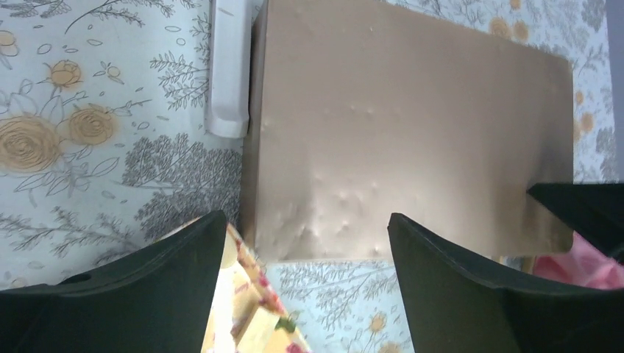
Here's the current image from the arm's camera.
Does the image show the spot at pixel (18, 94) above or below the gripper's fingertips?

above

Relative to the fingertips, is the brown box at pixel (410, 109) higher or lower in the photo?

higher

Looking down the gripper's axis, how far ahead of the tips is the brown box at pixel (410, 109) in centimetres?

12.3

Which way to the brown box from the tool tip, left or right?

right

